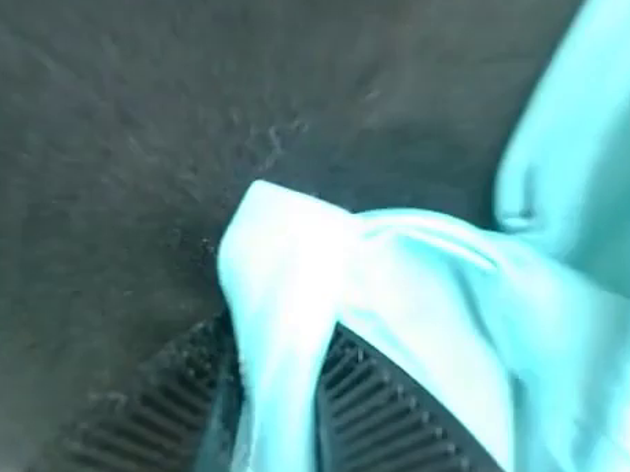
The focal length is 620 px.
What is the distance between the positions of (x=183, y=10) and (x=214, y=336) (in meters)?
0.078

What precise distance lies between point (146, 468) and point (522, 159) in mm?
112

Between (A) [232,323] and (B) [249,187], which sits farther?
(B) [249,187]

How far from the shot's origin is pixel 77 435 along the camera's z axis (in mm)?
89

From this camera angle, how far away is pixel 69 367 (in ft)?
0.589

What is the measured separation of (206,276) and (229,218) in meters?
0.019

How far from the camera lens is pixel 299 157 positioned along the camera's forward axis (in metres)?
0.160

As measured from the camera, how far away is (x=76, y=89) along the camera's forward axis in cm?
15.0

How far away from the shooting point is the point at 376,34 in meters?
0.151

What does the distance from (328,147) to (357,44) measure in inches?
1.04

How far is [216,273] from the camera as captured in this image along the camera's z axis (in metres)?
0.171

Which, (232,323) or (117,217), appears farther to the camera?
(117,217)

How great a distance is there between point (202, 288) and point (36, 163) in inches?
2.13

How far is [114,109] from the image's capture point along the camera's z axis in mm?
153

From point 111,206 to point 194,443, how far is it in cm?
8.7

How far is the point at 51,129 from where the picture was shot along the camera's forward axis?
0.154 m

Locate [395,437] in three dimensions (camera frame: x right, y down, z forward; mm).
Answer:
(12, 30, 95)

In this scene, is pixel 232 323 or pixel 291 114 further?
pixel 291 114

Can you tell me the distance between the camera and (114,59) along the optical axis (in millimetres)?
148

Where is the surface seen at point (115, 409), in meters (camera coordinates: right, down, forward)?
(-0.031, 0.027, 0.096)

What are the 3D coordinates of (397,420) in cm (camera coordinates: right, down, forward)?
(1.3, 2.9, 9.8)
